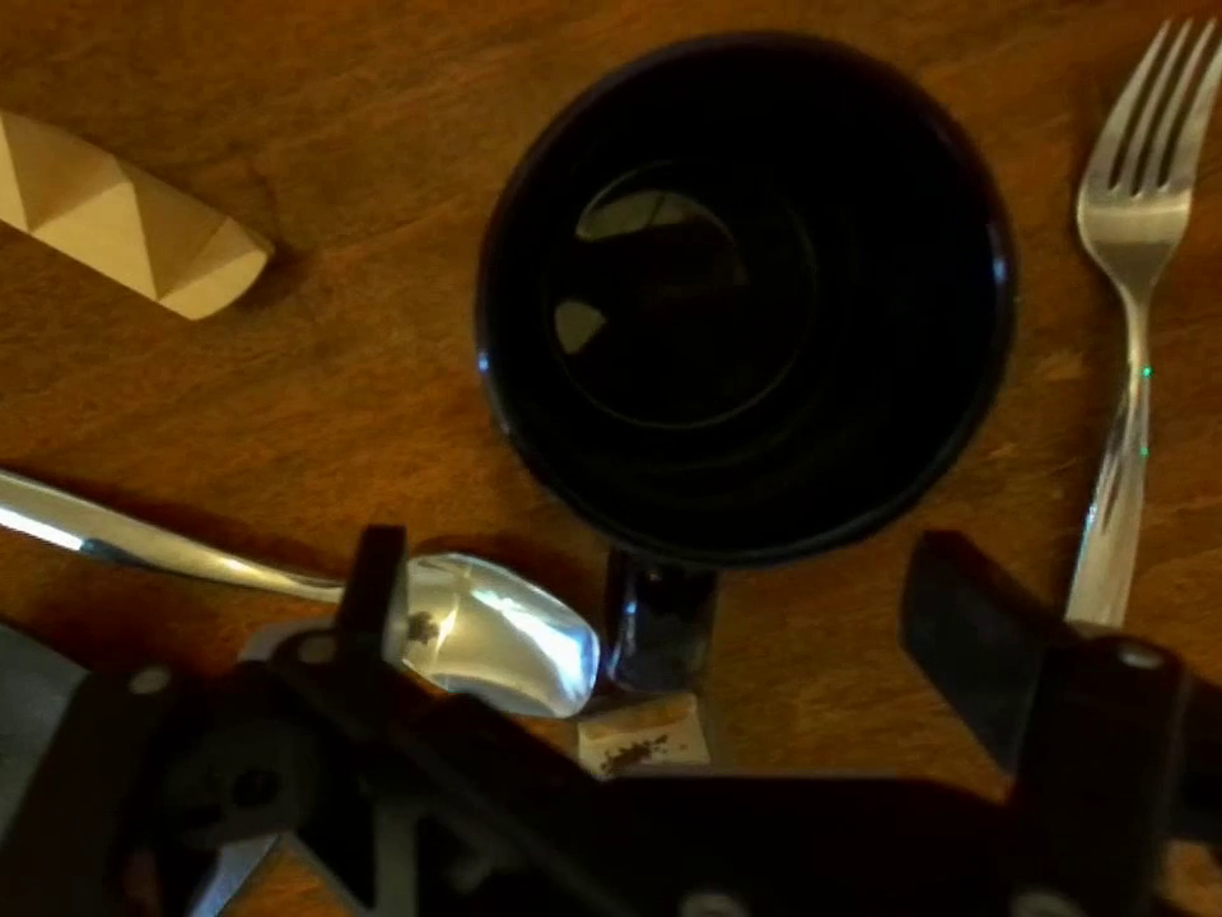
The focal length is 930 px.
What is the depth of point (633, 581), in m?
0.179
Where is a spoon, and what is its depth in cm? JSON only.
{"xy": [488, 638], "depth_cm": 23.8}
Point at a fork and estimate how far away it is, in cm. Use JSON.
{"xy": [1133, 208], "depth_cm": 21.8}
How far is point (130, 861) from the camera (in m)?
0.082
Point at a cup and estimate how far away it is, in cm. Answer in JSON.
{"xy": [742, 316], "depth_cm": 22.9}
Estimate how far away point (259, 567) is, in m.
0.246
